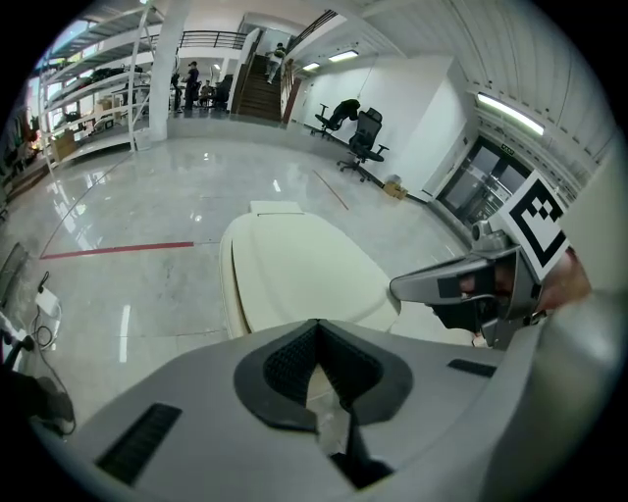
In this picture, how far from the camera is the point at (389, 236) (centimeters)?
123.4 centimeters.
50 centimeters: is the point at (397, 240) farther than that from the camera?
Yes.
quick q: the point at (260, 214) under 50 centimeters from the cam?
Yes.
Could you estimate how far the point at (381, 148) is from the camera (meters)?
2.063 meters.
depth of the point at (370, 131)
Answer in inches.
78.2 inches.
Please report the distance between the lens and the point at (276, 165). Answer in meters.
1.498 meters.
